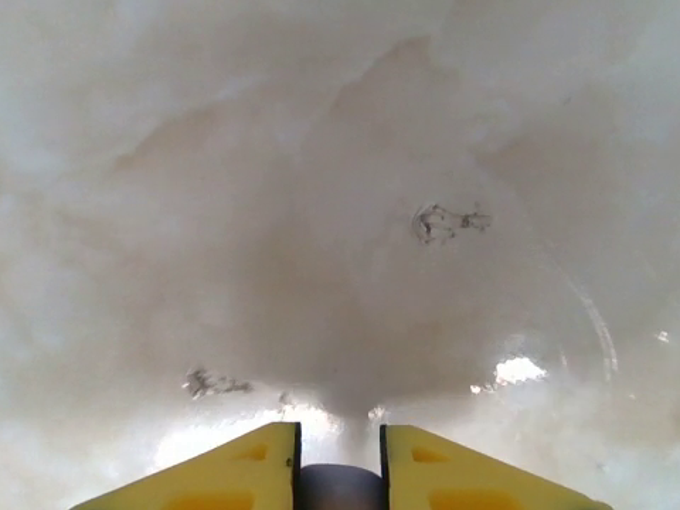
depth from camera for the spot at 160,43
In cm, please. 9.2 cm
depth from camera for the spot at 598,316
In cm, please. 10.2 cm
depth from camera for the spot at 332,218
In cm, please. 9.9 cm
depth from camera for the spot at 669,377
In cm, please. 10.5 cm
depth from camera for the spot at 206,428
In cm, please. 11.1 cm
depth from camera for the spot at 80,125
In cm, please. 9.6 cm
